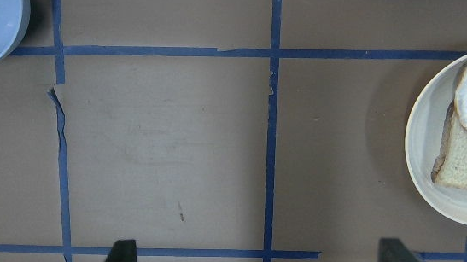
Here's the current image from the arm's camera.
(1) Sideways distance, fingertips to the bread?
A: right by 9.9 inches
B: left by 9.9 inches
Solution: A
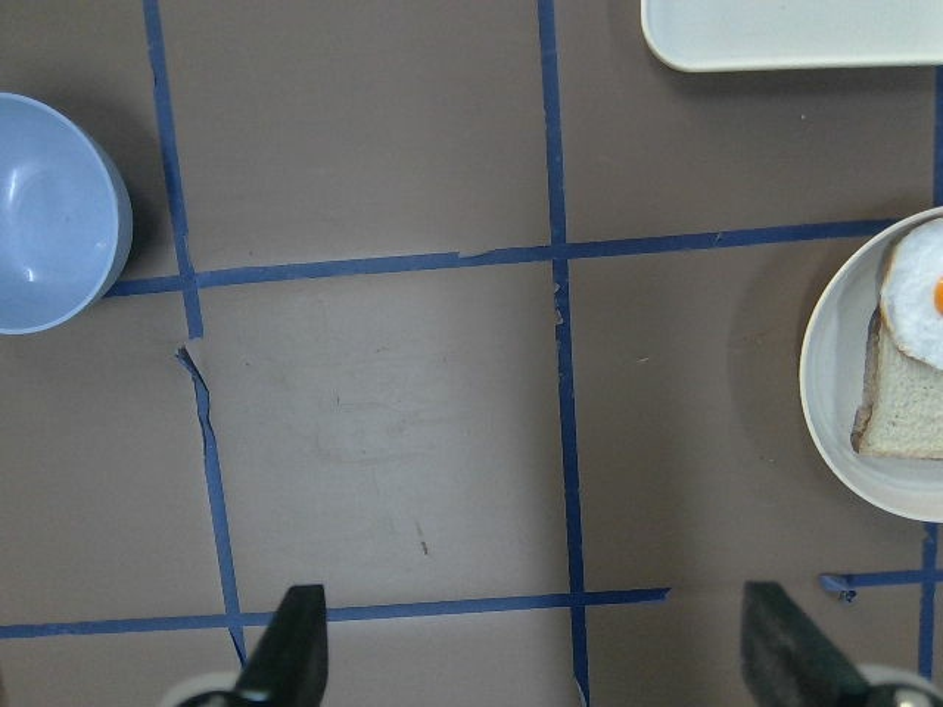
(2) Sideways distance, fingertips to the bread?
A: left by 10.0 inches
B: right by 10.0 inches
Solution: B
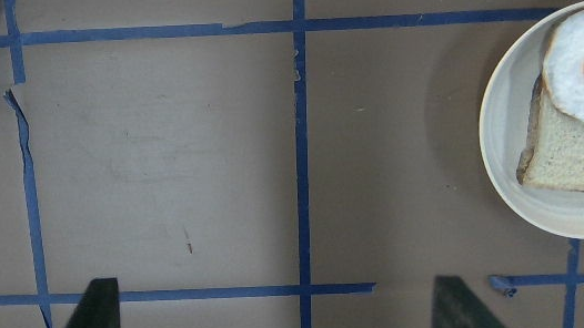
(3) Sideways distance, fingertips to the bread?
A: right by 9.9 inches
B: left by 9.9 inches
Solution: A
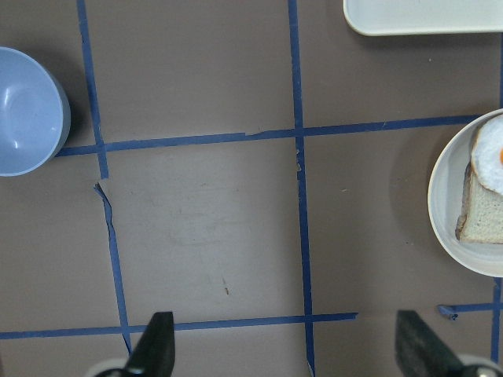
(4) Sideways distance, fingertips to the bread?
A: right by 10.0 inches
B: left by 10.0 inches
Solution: A
